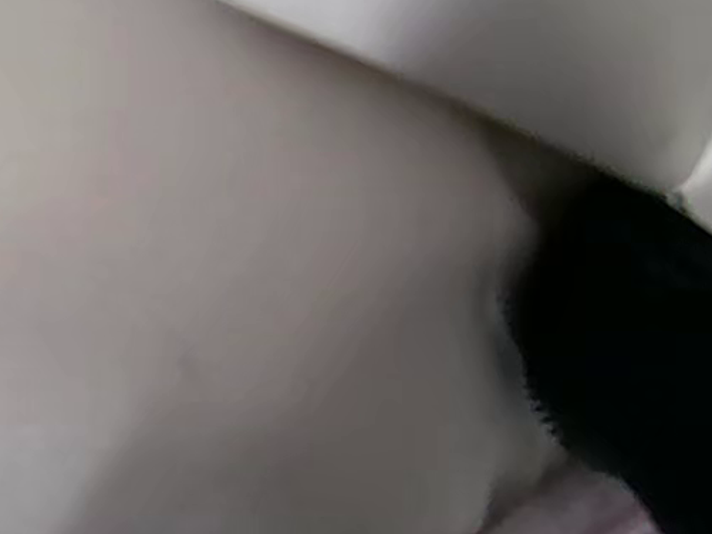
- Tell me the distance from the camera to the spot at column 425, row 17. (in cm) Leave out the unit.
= 9
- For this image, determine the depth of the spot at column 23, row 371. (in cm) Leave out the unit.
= 8
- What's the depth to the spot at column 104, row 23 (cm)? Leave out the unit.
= 8
